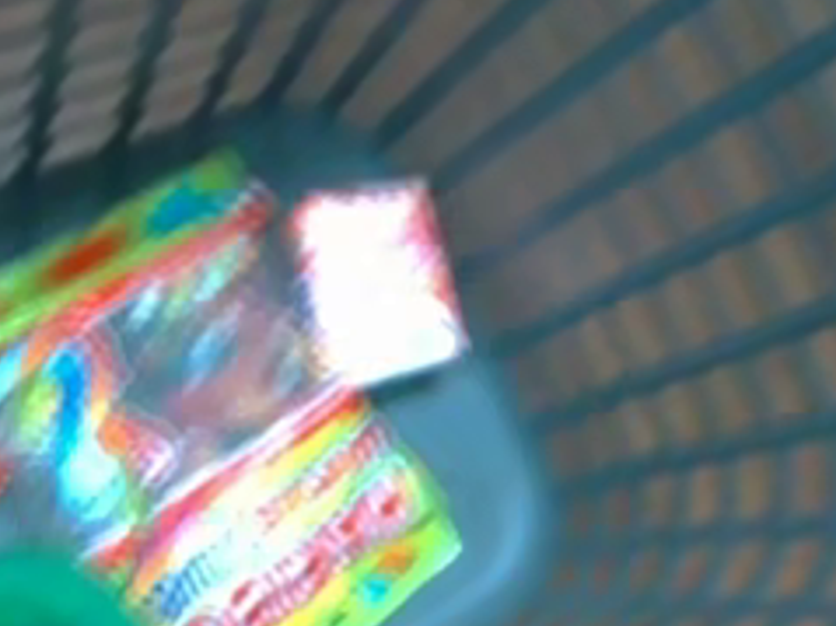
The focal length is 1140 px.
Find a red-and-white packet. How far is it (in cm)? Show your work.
Pixel: (362, 229)
Edges: (357, 192), (398, 376)
Size in pixels = √((398 - 357)² + (376 - 192)²) = 189 px
Real size ≈ 7.5 cm
Depth = focal length · real size / size in pixels = 1140 · 7.5 / 189 = 45.2 cm
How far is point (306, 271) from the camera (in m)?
0.438
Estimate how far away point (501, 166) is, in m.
0.432
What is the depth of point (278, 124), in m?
0.459
